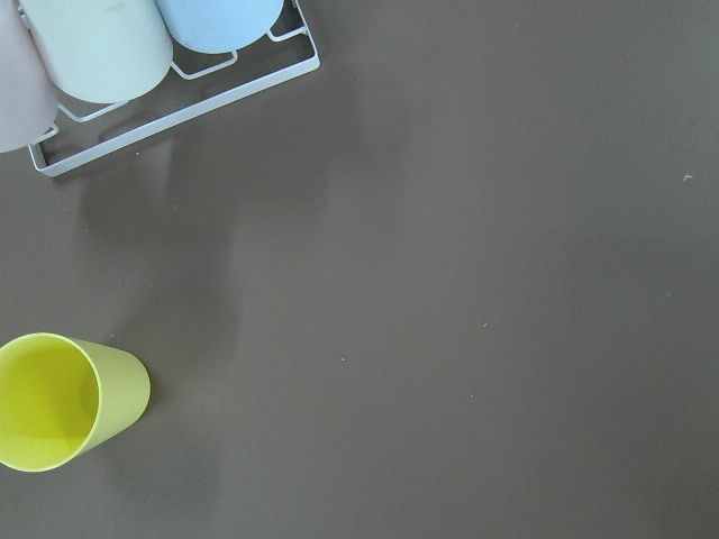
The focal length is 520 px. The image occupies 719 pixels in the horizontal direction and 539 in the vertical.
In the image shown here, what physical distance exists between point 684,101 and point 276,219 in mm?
307

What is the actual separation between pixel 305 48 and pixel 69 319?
0.881ft

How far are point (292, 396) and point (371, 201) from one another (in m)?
0.150

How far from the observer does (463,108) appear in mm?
387

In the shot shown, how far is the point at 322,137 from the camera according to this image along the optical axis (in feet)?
1.282

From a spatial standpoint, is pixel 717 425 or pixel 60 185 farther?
pixel 60 185

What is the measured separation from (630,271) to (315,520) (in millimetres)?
274

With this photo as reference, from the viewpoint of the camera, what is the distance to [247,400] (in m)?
0.365

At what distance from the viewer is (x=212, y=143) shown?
396mm

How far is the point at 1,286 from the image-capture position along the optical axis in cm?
39.0

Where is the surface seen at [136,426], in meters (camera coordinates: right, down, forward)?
(-0.157, 0.108, 0.368)

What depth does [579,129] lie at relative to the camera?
37.8 cm

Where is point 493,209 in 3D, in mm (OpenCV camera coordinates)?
(96, -45, 374)

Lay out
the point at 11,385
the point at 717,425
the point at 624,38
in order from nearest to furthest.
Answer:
the point at 11,385 < the point at 717,425 < the point at 624,38

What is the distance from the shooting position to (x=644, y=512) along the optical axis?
0.336m

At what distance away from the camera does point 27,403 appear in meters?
0.321

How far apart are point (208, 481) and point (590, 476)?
0.256 meters

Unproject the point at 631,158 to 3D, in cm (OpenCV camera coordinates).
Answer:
(19.4, -8.1, 37.2)

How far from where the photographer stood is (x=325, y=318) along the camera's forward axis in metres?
0.370

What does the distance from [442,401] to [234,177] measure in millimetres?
221

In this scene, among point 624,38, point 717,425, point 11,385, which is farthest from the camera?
point 624,38

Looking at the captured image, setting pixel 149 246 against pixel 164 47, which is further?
pixel 149 246
